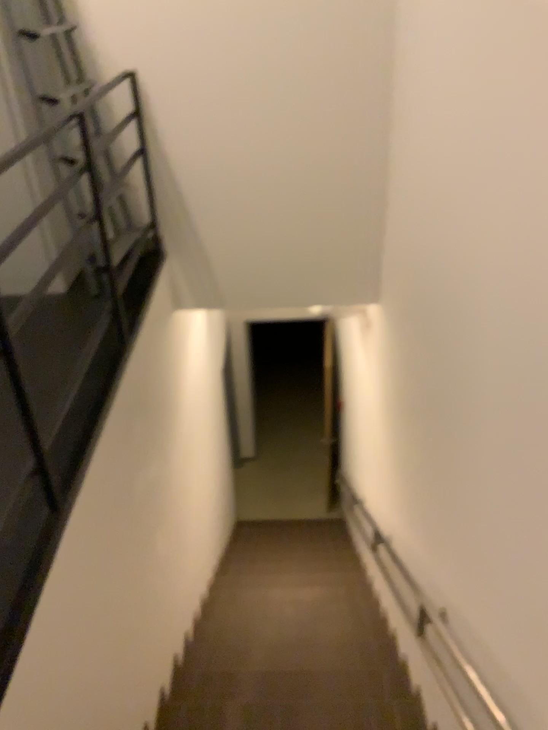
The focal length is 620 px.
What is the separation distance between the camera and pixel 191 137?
10.1 feet

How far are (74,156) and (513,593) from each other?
2145 mm

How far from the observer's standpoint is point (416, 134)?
2.27 meters

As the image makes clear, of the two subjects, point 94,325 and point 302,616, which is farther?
point 302,616

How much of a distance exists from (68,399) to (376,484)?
2109mm

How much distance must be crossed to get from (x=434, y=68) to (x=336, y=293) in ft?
5.34

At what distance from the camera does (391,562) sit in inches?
123

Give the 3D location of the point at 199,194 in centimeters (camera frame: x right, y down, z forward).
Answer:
(-38, -86, 324)

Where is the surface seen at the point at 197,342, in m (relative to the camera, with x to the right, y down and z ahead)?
(-0.58, -0.11, 4.70)

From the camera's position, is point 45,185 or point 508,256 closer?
point 508,256

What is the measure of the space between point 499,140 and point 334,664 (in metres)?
2.70

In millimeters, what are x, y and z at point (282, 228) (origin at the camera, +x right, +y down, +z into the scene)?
(53, -698, 3342)

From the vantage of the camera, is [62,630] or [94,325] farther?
[94,325]

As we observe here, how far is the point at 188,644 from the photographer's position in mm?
3406

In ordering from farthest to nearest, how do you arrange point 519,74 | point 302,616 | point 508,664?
point 302,616 > point 508,664 > point 519,74

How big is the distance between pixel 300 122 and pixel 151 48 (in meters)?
0.77

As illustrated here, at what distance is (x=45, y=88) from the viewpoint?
2.85 meters

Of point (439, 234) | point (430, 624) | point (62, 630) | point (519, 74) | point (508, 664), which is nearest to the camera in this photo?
point (519, 74)

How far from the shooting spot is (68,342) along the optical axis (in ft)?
8.27

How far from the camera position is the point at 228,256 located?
11.2 feet

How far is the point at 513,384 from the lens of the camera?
1412mm

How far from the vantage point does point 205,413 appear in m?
4.90

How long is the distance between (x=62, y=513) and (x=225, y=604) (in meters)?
2.56
